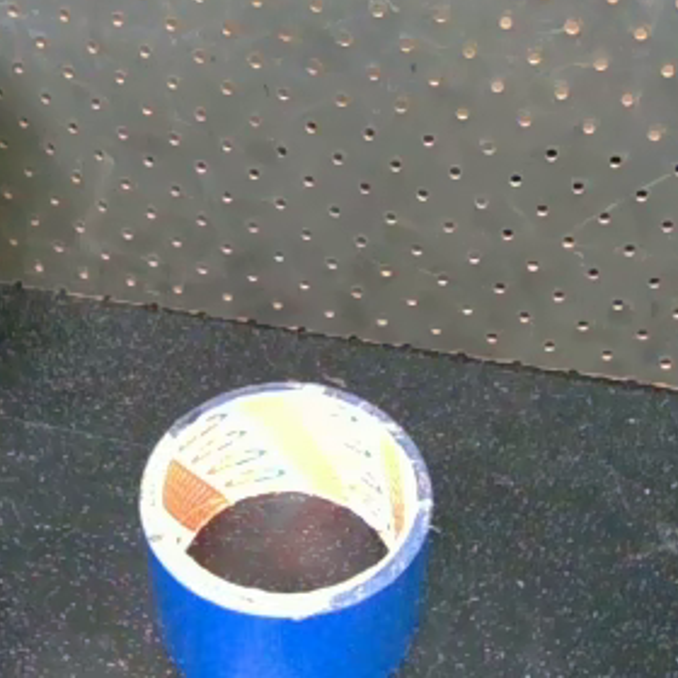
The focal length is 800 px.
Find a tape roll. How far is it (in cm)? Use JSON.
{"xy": [284, 437], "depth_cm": 28.9}
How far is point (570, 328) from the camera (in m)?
0.357
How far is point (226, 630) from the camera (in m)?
0.211
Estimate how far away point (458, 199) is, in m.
0.346
